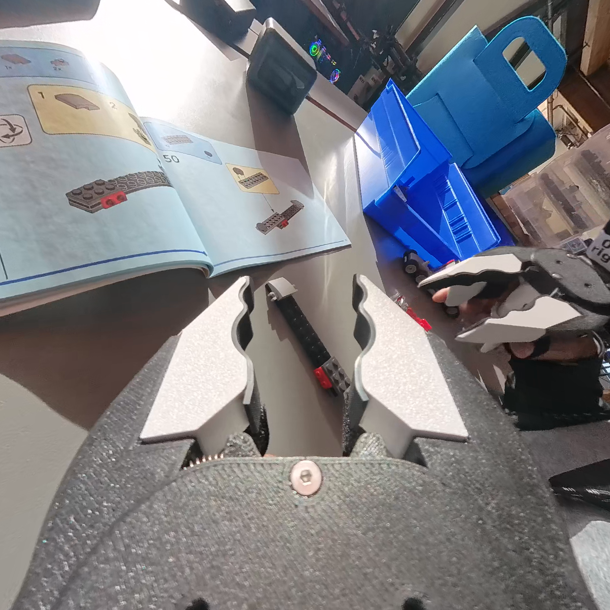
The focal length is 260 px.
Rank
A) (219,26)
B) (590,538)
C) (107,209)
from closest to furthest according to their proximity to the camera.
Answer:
(107,209) < (590,538) < (219,26)

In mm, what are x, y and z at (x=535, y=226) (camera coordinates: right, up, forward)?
(1301, 445, 1447)

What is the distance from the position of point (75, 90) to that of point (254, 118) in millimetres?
209

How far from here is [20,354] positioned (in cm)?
9.8

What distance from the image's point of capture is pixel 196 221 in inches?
6.71

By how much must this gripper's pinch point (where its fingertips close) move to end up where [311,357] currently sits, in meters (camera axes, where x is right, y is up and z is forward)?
(0.004, -0.054, 0.033)

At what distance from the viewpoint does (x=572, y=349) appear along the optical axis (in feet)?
0.807

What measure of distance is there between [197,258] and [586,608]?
6.22 inches

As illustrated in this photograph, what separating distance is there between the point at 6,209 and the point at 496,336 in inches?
11.74

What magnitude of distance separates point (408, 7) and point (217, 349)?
5.251 meters

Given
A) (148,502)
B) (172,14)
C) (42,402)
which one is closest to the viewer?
(148,502)

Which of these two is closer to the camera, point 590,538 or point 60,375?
point 60,375

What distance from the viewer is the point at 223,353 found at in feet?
0.276

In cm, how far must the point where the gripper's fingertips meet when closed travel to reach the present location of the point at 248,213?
9.7

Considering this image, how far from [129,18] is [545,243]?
6.252 ft

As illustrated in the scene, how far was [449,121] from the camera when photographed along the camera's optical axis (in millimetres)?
623

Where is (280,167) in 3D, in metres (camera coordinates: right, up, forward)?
(-0.027, 0.152, 0.284)

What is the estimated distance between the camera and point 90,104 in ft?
0.422

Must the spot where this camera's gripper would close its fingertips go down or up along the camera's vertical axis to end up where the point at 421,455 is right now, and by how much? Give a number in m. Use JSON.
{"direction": "down", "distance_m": 0.050}

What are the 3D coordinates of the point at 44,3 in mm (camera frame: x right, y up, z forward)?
(-181, 209, 177)

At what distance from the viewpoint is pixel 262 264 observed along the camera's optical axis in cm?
20.1

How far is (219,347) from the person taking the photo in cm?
8.6

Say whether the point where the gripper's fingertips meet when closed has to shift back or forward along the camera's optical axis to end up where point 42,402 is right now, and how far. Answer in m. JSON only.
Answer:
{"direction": "back", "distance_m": 0.056}

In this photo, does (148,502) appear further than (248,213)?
No

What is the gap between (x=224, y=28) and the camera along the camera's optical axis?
1.125 ft

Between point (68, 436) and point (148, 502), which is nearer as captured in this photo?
point (148, 502)

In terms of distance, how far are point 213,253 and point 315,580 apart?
0.162 meters
